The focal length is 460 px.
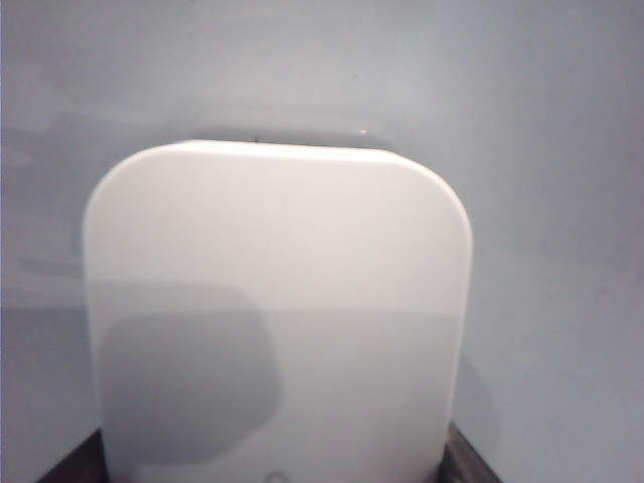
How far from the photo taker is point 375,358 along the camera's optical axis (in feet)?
0.274

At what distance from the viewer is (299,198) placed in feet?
0.247

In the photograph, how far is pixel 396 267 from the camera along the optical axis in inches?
3.14

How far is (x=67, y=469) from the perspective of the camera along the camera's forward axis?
77 mm

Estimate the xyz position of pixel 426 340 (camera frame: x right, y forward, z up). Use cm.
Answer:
(1.8, 8.4, -1.8)

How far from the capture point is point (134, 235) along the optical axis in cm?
7.4

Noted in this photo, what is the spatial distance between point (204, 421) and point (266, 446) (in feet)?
0.041

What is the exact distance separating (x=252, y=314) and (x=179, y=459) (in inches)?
1.26

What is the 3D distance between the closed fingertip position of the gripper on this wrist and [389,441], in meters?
0.022

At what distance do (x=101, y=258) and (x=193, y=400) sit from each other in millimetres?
30

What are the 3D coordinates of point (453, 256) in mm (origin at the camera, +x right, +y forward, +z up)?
(22, 80, -3)

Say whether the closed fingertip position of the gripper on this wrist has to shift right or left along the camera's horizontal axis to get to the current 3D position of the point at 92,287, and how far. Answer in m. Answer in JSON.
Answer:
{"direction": "left", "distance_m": 0.030}

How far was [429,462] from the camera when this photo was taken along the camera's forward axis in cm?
9.0

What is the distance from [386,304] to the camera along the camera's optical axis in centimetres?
8.1

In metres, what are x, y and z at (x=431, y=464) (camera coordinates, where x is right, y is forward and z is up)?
(0.020, 0.090, -0.044)

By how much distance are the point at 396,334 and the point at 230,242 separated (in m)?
0.034

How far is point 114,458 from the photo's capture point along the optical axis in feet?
0.283

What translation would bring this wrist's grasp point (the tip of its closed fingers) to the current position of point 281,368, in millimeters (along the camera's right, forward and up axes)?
(1, -13, 14)

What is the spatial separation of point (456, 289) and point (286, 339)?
0.032m

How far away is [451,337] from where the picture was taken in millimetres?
84
